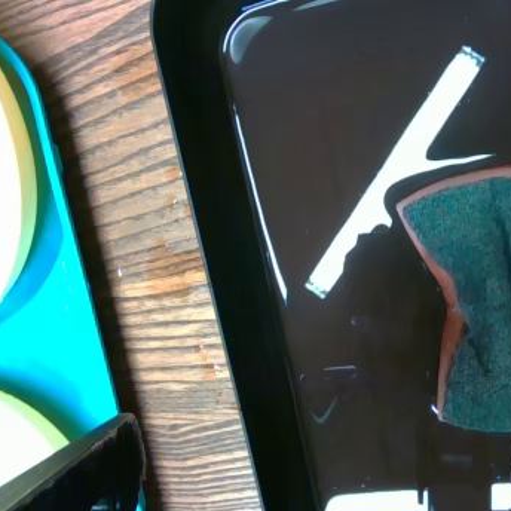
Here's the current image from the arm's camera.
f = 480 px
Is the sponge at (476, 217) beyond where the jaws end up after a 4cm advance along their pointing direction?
Yes.
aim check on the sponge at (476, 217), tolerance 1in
No.
